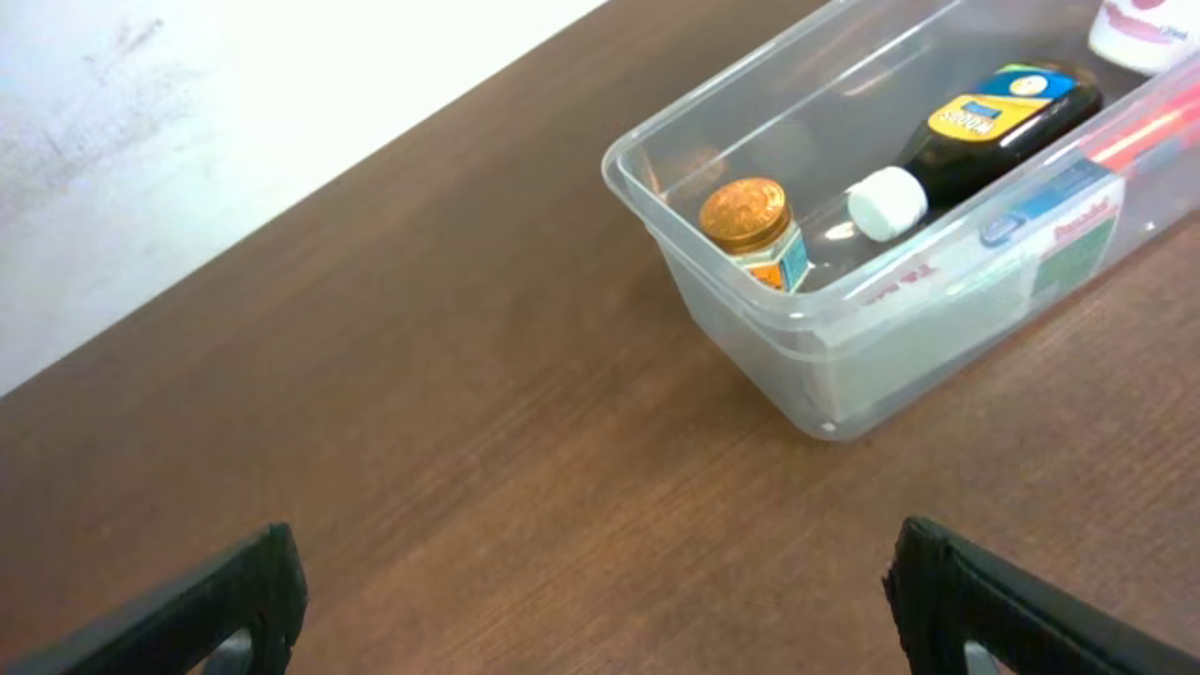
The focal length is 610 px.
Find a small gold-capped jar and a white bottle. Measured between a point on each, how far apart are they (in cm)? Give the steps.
Small gold-capped jar: pixel (747, 224), depth ≈ 27.2 cm
White bottle: pixel (1169, 40), depth ≈ 27.5 cm
Offset in the image plane ≈ 21.1 cm
Depth offset = 27.5 − 27.2 = 0.3 cm
Distance = √(offset in the image plane² + depth offset²) = √(21.1² + 0.3²) = 21.1 cm
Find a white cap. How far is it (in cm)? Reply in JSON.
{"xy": [889, 205], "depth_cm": 27.5}
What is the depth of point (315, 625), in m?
0.277
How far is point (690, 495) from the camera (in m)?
0.253
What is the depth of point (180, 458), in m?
0.395
